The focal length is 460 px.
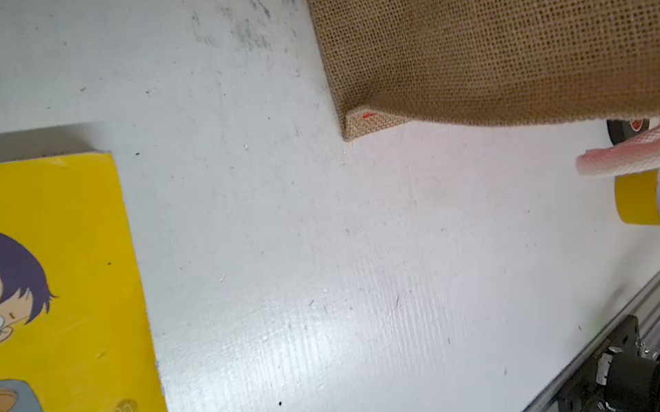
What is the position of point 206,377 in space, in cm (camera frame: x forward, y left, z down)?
(26.0, 6.2, 8.4)

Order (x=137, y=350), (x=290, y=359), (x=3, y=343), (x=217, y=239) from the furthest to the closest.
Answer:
(x=290, y=359) → (x=217, y=239) → (x=137, y=350) → (x=3, y=343)

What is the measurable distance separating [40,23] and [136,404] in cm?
15.8

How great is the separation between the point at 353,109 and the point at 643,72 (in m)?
0.170

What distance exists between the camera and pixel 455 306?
36.5cm

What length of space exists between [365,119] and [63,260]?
0.172 meters

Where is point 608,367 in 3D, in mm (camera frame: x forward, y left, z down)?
(489, -326, 178)

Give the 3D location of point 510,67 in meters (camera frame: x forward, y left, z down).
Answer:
(0.190, -0.079, -0.057)

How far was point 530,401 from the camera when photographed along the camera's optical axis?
1.408 feet

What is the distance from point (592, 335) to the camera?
1.635 ft

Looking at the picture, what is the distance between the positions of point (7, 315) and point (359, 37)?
202mm

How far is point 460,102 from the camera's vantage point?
8.60 inches

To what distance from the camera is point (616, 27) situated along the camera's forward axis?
0.153 m

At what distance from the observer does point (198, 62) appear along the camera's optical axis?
10.00 inches

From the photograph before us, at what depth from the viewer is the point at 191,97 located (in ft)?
0.830

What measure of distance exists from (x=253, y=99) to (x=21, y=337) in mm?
144

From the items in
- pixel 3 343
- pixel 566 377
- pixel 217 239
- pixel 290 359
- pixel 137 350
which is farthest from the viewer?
pixel 566 377

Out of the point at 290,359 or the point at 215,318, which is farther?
the point at 290,359

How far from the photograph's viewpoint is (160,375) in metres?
0.248

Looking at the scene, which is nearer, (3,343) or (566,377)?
(3,343)

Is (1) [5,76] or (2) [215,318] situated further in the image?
(2) [215,318]

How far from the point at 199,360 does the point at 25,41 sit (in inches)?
6.14

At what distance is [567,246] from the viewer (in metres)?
0.461
